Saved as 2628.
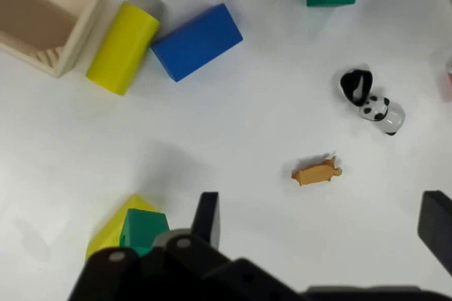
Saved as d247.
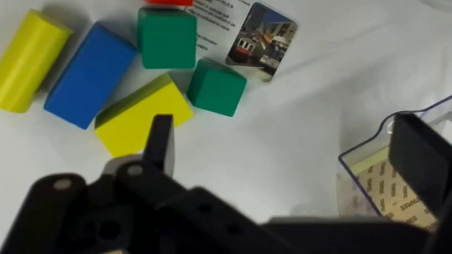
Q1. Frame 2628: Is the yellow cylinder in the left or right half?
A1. left

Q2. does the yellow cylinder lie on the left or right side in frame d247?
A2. left

